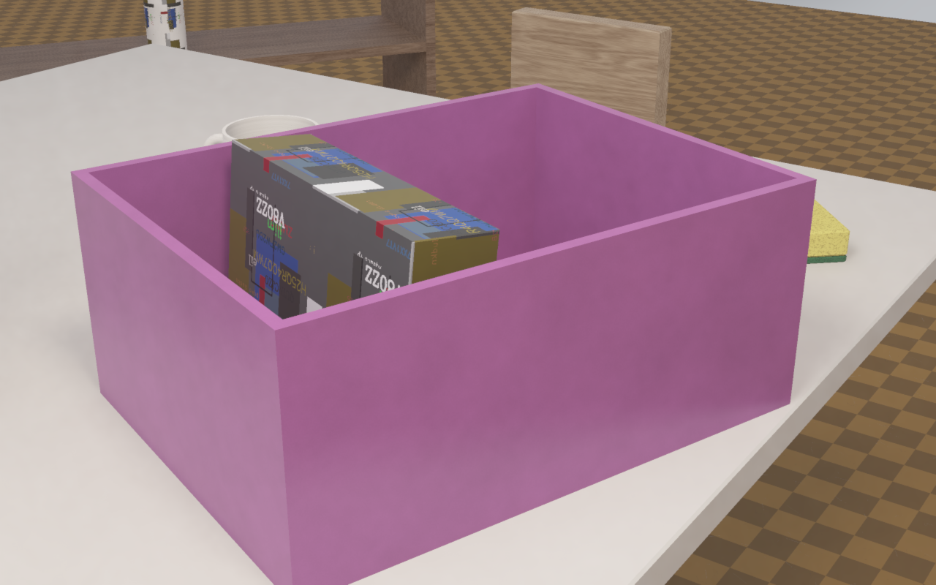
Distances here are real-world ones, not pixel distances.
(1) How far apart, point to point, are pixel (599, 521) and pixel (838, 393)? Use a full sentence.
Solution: Pixel (838, 393) lies at a distance from pixel (599, 521) of about 162.8 centimeters.
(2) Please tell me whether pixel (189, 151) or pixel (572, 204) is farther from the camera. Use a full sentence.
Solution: For pixel (189, 151) versus pixel (572, 204), the deeper object is pixel (572, 204).
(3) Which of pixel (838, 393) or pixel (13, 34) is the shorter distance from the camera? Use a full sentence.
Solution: Checking pixel (838, 393) against pixel (13, 34), the one with less depth is pixel (838, 393).
